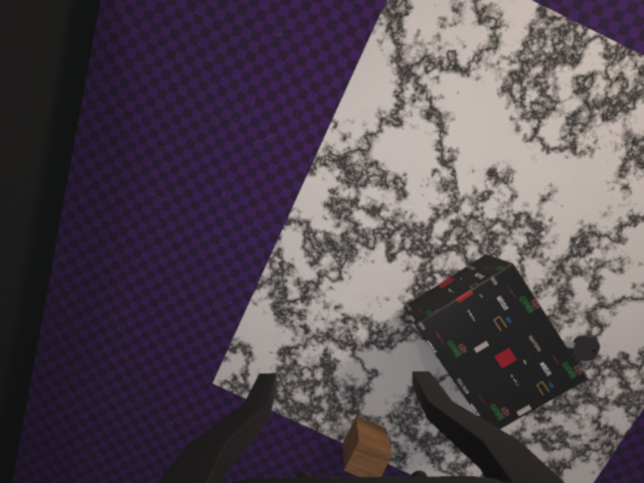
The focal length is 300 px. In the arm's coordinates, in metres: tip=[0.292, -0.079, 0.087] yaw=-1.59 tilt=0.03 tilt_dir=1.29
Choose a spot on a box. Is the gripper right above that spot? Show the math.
Box: at (495, 341)
Spot straight below the gripper: (339, 296)
Offset right in the image ≈ 0.139 m
Offset up in the image ≈ -0.026 m
Image right, in the arm's axes = (cos(yaw), sin(yaw)) = (cos(-1.59), sin(-1.59)) = (-0.019, -1.000)
Image up, in the arm's axes = (-sin(yaw), cos(yaw)) = (1.000, -0.019)
Move = offset right * image right + offset up * image up = 0.139 * (-0.019, -1.000) + (-0.026) * (1.000, -0.019) = (-0.029, -0.139) m
Target = tip + move = (0.292, -0.079) + (-0.029, -0.139) = (0.263, -0.218) m
Distance to move = sqrt((-0.029)^2 + (-0.139)^2) = 0.142 m
Lined up (within 0.02 m)? 0.142 >= 0.02, so no
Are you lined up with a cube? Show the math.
Cube: at (366, 449)
Spot straight below the gripper: (339, 296)
Offset right in the image ≈ 0.025 m
Offset up in the image ≈ -0.146 m
Image right, in the arm's axes = (cos(yaw), sin(yaw)) = (cos(-1.59), sin(-1.59)) = (-0.019, -1.000)
Image up, in the arm's axes = (-sin(yaw), cos(yaw)) = (1.000, -0.019)
Move = offset right * image right + offset up * image up = 0.025 * (-0.019, -1.000) + (-0.146) * (1.000, -0.019) = (-0.146, -0.022) m
Target = tip + move = (0.292, -0.079) + (-0.146, -0.022) = (0.146, -0.101) m
Distance to move = sqrt((-0.146)^2 + (-0.022)^2) = 0.148 m
Lined up (within 0.02 m)? 0.148 >= 0.02, so no
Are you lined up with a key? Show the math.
Key: at (584, 347)
Spot straight below the gripper: (339, 296)
Offset right in the image ≈ 0.254 m
Offset up in the image ≈ -0.055 m
Image right, in the arm's axes = (cos(yaw), sin(yaw)) = (cos(-1.59), sin(-1.59)) = (-0.019, -1.000)
Image up, in the arm's axes = (-sin(yaw), cos(yaw)) = (1.000, -0.019)
Move = offset right * image right + offset up * image up = 0.254 * (-0.019, -1.000) + (-0.055) * (1.000, -0.019) = (-0.060, -0.253) m
Target = tip + move = (0.292, -0.079) + (-0.060, -0.253) = (0.232, -0.332) m
Distance to move = sqrt((-0.060)^2 + (-0.253)^2) = 0.260 m
Lined up (within 0.02 m)? 0.260 >= 0.02, so no
